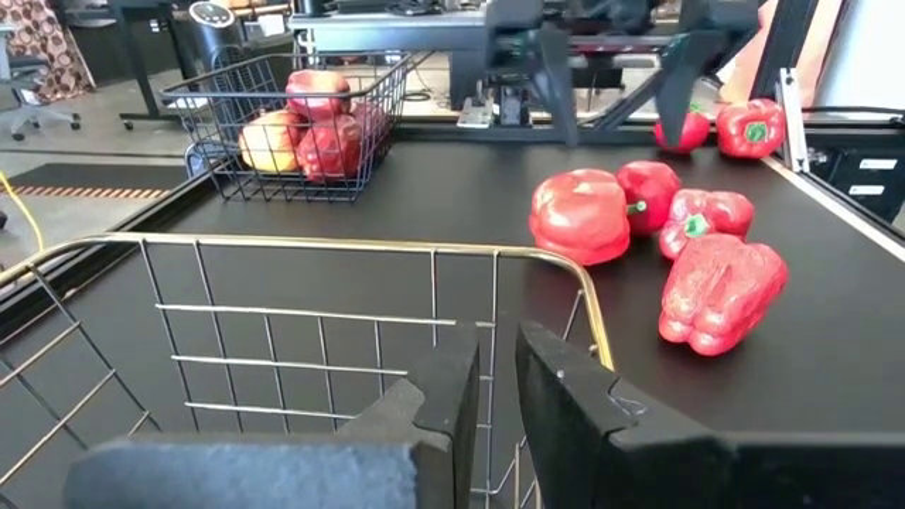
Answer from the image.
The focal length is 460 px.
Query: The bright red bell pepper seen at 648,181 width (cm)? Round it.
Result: roughly 4 cm
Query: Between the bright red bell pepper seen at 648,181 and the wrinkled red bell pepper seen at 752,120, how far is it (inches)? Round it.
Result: roughly 14 in
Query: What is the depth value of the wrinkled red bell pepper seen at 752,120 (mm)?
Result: roughly 611 mm
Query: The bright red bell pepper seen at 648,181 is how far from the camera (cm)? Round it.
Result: roughly 39 cm
